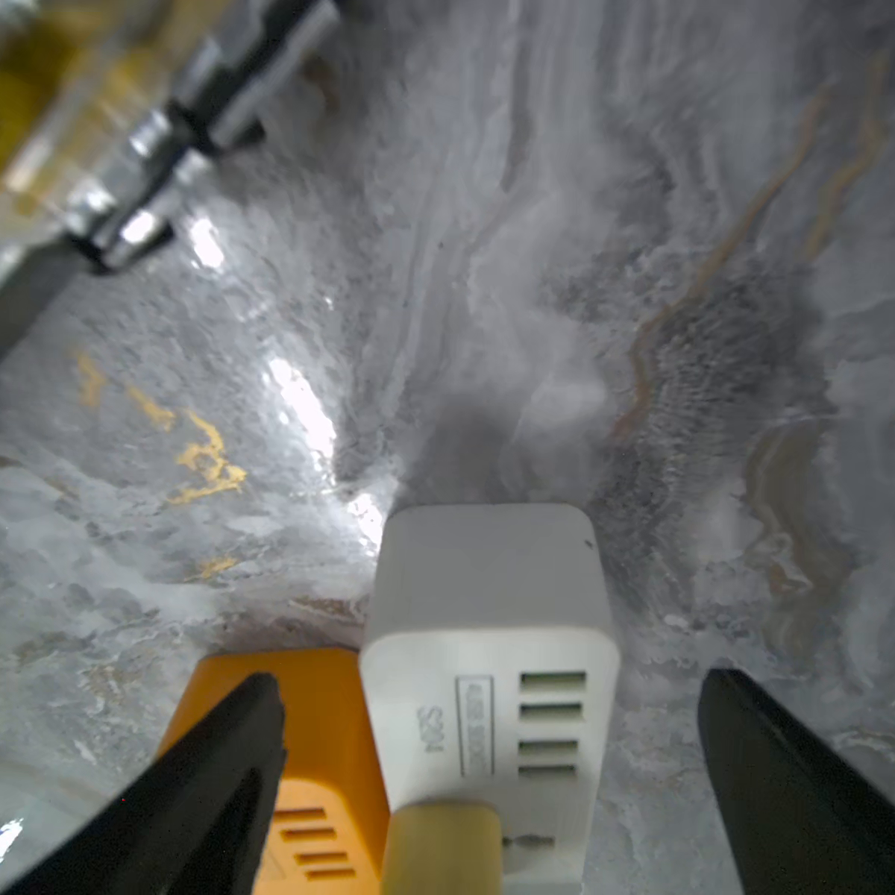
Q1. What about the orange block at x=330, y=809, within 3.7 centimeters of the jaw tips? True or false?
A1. false

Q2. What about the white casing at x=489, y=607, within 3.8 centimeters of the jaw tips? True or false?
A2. true

